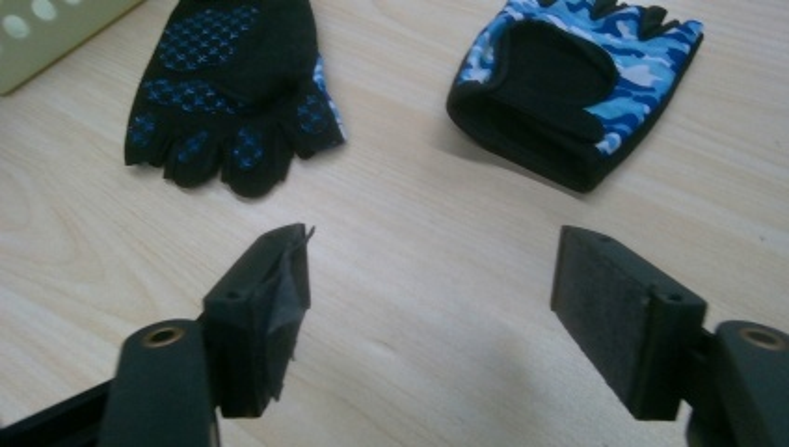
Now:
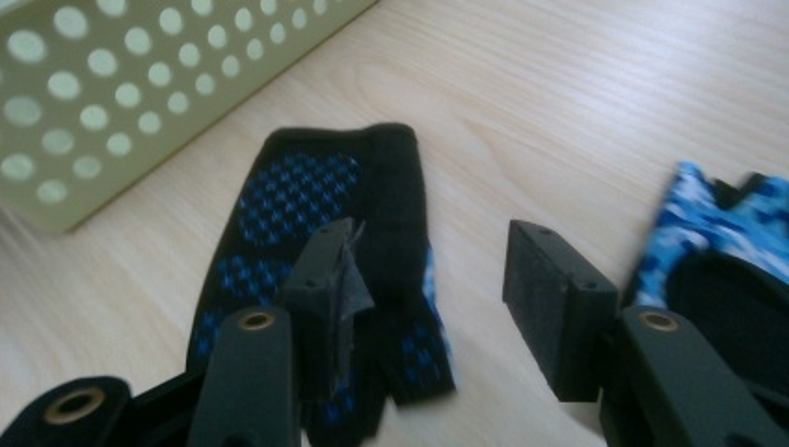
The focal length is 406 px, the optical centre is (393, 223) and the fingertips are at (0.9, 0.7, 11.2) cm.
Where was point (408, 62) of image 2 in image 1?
out of view
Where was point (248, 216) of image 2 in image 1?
[167, 53]
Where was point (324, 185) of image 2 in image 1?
[231, 27]
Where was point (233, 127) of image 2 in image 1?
[150, 9]
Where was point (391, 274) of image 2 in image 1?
[285, 69]
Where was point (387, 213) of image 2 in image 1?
[282, 33]
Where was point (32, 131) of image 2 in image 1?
out of view
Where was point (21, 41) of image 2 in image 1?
out of view
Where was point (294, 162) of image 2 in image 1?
[204, 16]
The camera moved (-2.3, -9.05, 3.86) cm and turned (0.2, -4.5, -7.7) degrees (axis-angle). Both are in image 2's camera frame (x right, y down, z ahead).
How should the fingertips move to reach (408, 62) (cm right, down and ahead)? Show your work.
Same point in image 1: out of view, so can't triangulate
Depth ≈ 22.2 cm
Right of the camera = (x - centre x) * depth / focal length = (408 - 393) * 22.2 / 406 = 0.8 cm
Down from the camera = (y - centre y) * depth / focal length = (62 - 223) * 22.2 / 406 = -8.8 cm
From the fingertips = (right, down, depth) - fingertips = (0.8, -8.8, 22.2) - (0.9, 0.7, 11.2) = (-0.1, -9.5, 11.0) cm
Between the fingers? no
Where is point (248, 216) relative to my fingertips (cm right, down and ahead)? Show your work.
Same point in image 1: (167, 53)
Lens distortion: small
Without the rotation = (167, 53) rotated by (-0.2, 4.5, 7.7) degrees = (231, 35)
Parallax in y = 35 - 216 = -181 px
Pixels from centre = 35 - 223 = -188 px
Depth = (focal length * move down - pixels from centre * move ahead) / parallax = (406 * (-9.05) - (-188) * 3.86) / (-181) = (-3674.3 - (-725.68)) / (-181) = -2948.62 / (-181) = 16.3 cm
Right of the camera = (x - centre x) * depth / focal length = (248 - 393) * 16.3 / 406 = -5.8 cm
Down from the camera = (y - centre y) * depth / focal length = (216 - 223) * 16.3 / 406 = -0.3 cm
From the fingertips = (right, down, depth) - fingertips = (-5.8, -0.3, 16.3) - (0.9, 0.7, 11.2) = (-6.7, -1.0, 5.1) cm
Between the fingers? no
